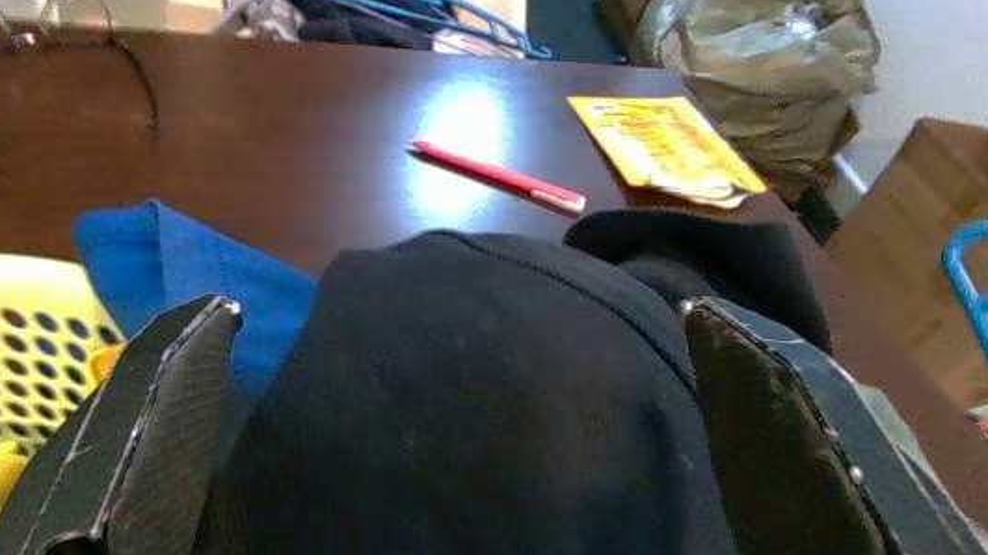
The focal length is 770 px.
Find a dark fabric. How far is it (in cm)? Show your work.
Pixel: (681, 254)
Edges: (578, 221), (814, 291)
Size in the image = sqrt((814 - 578)**2 + (291 - 221)**2) = 246 px
Actual size ~ 7.3 cm
Depth = focal length * actual size / size in the image = 770 * 7.3 / 246 = 22.8 cm
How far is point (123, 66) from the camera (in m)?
0.558
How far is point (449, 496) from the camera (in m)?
0.116
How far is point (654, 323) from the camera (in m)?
0.141
